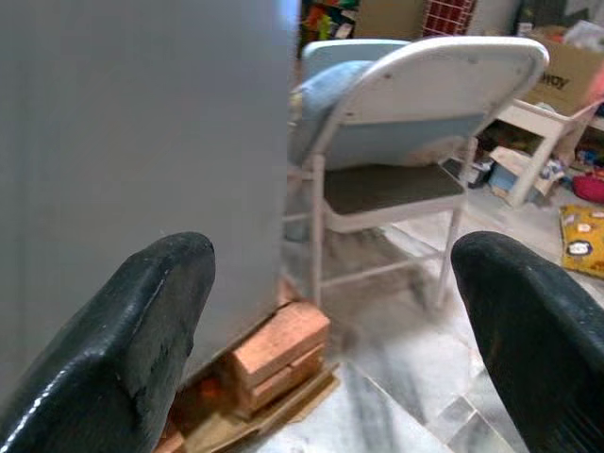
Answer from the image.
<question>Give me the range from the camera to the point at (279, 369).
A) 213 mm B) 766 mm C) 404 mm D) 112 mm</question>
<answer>B</answer>
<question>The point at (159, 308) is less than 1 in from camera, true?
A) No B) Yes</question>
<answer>A</answer>
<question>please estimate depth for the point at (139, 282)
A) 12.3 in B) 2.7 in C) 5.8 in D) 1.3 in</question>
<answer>B</answer>
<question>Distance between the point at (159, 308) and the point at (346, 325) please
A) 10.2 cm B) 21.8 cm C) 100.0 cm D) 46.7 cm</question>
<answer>C</answer>
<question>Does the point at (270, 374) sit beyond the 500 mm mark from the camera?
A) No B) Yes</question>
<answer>B</answer>
